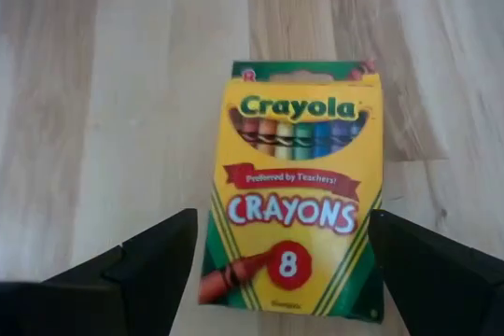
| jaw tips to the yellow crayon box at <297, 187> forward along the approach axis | 0.6 in. |
